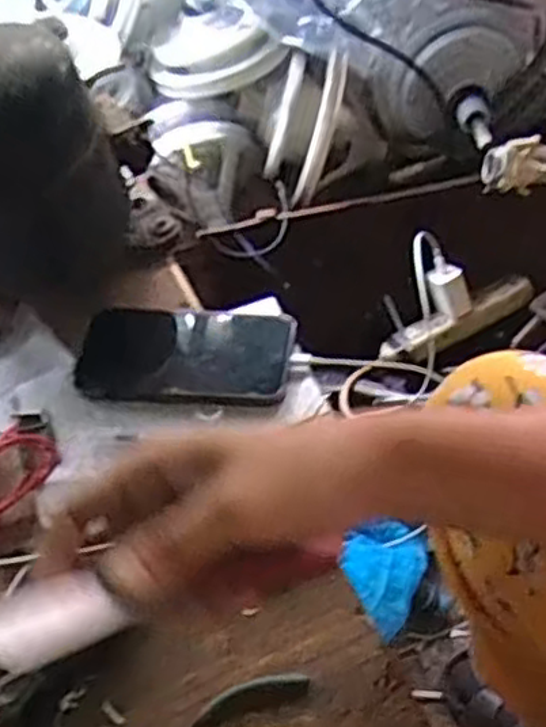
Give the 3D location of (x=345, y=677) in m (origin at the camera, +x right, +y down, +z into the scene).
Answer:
(0.044, 0.197, 0.489)

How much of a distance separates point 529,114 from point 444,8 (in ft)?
0.485

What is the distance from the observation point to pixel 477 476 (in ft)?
1.139

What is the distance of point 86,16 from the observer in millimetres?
964

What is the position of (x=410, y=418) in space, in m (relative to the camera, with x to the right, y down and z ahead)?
(0.060, 0.024, 0.353)

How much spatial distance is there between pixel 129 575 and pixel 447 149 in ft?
2.368

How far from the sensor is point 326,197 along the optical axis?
3.075 feet

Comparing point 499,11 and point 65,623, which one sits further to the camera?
point 499,11

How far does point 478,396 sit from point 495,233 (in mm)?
481

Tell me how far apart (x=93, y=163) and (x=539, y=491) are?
0.456 m

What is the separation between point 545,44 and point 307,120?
26.0 cm

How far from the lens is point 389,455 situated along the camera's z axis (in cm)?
33.3

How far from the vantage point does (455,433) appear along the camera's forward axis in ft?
1.159

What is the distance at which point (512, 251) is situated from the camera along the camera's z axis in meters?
0.896

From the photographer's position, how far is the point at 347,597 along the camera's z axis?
0.530 meters

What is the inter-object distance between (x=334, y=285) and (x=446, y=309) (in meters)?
0.131

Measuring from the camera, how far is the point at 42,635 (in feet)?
0.894

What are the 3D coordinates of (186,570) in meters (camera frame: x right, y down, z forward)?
(-0.032, 0.078, 0.307)

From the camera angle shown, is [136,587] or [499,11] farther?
[499,11]

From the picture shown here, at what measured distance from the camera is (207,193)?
0.911 m
